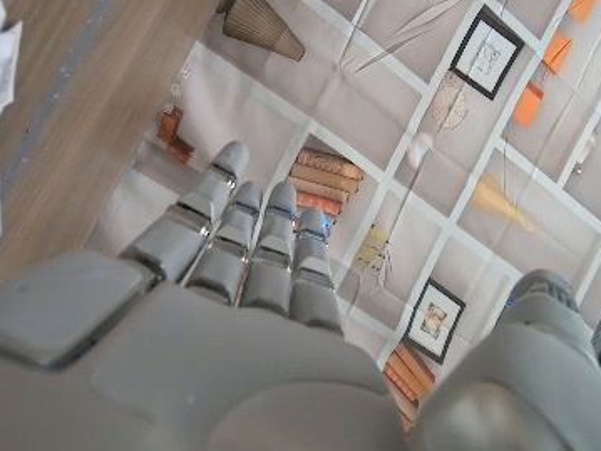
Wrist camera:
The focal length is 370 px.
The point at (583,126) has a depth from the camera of 68cm.
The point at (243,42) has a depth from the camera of 53cm.
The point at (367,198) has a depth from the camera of 60cm.
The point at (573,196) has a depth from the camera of 69cm.
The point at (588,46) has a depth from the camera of 66cm.
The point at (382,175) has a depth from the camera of 60cm.
